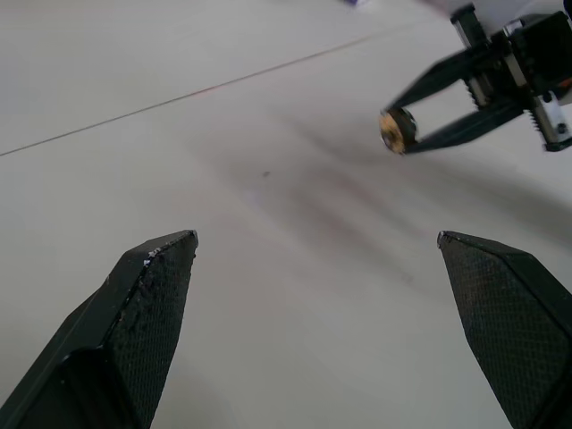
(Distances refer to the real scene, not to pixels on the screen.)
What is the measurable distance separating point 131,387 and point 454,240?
8.4 centimetres

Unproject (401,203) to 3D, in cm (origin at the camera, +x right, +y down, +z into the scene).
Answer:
(8.0, -1.0, 24.5)

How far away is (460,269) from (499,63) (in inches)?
6.67

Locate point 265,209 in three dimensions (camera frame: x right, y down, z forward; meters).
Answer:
(-0.012, -0.004, 0.206)

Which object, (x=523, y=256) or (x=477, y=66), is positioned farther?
(x=477, y=66)

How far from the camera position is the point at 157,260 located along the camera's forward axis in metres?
0.075

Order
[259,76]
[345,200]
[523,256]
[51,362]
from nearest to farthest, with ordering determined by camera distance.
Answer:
[51,362] → [523,256] → [345,200] → [259,76]

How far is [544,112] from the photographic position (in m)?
0.204

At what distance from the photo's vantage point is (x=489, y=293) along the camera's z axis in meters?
0.077

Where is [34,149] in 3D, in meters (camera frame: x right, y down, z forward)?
(-0.136, -0.037, 0.187)

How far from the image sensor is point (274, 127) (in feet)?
0.853

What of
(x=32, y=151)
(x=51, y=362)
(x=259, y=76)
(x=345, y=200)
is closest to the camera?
(x=51, y=362)

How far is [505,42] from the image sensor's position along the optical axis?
19.2cm

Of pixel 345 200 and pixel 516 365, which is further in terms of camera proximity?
pixel 345 200

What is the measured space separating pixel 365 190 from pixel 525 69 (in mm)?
112

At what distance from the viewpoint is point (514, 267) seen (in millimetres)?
72

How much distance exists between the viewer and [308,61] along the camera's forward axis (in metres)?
0.349

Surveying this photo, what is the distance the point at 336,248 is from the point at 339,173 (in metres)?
0.065

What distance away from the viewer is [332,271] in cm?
19.0

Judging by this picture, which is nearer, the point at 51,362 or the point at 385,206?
the point at 51,362

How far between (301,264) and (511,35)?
0.553 feet

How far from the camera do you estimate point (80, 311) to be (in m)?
0.063

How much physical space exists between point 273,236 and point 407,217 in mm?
100
